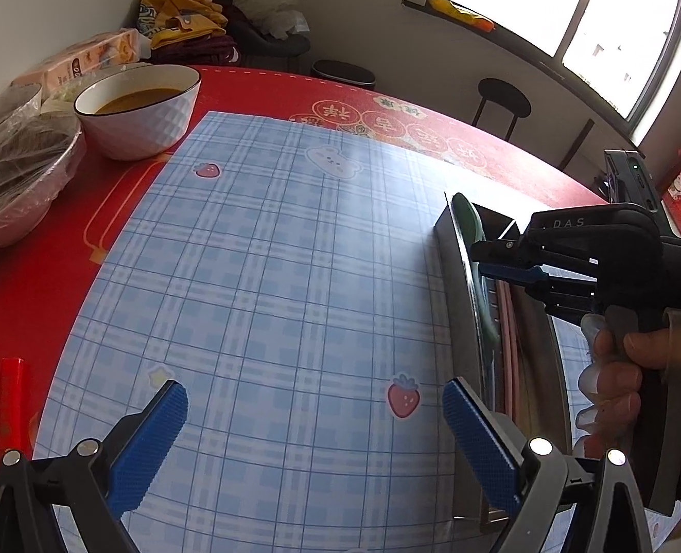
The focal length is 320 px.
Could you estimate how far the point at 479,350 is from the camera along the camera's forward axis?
0.19m

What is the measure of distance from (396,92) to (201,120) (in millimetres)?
1026

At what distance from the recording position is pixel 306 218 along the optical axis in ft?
0.90

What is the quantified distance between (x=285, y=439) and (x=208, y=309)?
10.1 centimetres

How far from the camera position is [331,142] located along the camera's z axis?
363 millimetres

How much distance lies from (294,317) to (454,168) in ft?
1.08

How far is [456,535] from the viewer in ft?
0.49

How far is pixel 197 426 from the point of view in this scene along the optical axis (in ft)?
0.52

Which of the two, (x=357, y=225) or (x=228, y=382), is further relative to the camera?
(x=357, y=225)

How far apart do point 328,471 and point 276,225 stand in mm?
194

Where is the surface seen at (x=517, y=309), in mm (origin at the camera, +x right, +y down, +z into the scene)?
(170, 30, 268)

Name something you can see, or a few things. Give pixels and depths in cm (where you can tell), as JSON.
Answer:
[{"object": "film-covered bowl", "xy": [6, 189]}, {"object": "green spoon", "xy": [469, 213], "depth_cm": 28.4}, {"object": "steel utensil tray", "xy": [469, 308], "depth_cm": 21.8}, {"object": "red bench", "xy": [32, 277]}, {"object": "blue checked mat", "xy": [274, 267], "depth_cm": 23.6}]

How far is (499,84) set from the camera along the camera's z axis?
3.203 ft

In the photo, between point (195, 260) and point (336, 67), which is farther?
point (336, 67)

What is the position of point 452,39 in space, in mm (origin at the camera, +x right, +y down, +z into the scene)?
(452, -909, 908)

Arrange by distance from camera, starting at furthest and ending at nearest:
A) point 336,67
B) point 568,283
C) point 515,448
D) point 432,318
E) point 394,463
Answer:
point 336,67 → point 432,318 → point 568,283 → point 394,463 → point 515,448

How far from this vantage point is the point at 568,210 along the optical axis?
0.14 metres

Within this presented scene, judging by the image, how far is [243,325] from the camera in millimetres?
203
